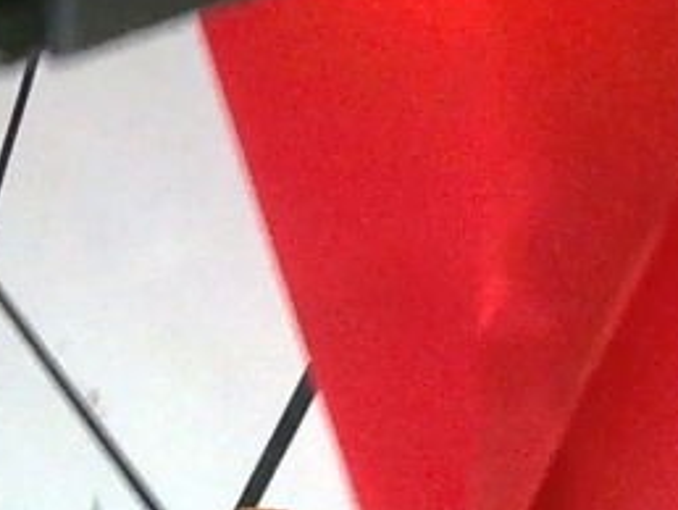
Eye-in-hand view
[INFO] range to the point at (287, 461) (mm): 180
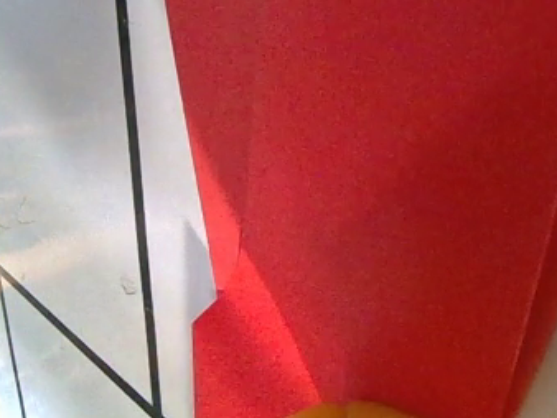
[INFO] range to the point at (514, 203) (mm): 62
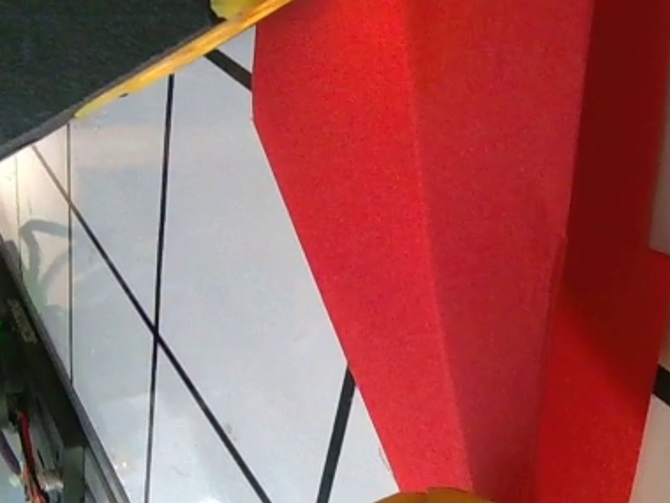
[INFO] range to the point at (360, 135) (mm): 122
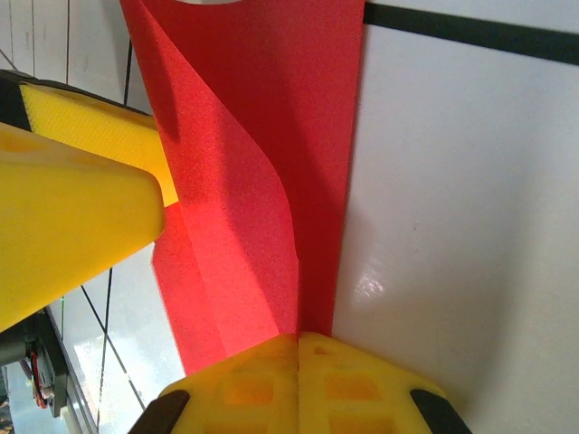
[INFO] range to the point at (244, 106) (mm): 101
